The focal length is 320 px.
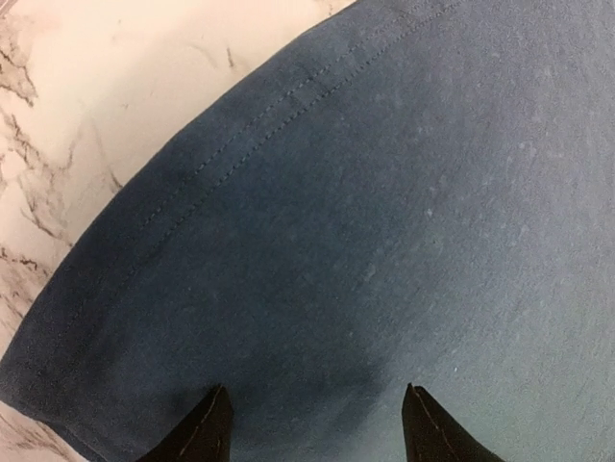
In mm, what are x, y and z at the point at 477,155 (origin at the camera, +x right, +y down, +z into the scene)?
(58, -29, 102)

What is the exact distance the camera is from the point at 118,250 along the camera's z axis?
82mm

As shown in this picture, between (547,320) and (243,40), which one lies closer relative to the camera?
(243,40)

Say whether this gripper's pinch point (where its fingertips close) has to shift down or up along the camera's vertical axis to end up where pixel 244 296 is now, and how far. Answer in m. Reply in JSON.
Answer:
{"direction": "up", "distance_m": 0.036}

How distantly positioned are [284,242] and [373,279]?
3.1 centimetres

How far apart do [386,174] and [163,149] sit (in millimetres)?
66

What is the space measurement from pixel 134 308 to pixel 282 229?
50 mm

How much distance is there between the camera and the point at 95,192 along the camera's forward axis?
0.256ft

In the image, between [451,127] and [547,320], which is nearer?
[451,127]

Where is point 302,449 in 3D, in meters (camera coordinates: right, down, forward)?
(-0.004, 0.081, 0.106)

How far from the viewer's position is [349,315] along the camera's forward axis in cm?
10.0

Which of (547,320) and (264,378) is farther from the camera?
(547,320)

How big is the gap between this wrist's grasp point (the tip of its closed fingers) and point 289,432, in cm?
2.2

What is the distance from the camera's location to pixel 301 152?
9.0 cm

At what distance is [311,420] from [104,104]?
123mm

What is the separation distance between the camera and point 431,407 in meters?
0.075

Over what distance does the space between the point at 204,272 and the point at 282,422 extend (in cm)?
6.0

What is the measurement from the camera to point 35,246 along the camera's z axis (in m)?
0.075

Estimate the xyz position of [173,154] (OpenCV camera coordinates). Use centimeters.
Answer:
(-3.9, -2.3, 8.2)

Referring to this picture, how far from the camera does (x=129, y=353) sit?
8.5 cm

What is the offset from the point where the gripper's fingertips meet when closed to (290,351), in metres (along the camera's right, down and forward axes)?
(-0.008, -0.017, 0.005)

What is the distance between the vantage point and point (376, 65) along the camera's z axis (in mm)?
91

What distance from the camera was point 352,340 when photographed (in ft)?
0.334

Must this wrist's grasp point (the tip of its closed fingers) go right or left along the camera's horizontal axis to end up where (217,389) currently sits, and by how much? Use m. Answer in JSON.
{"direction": "left", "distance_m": 0.030}
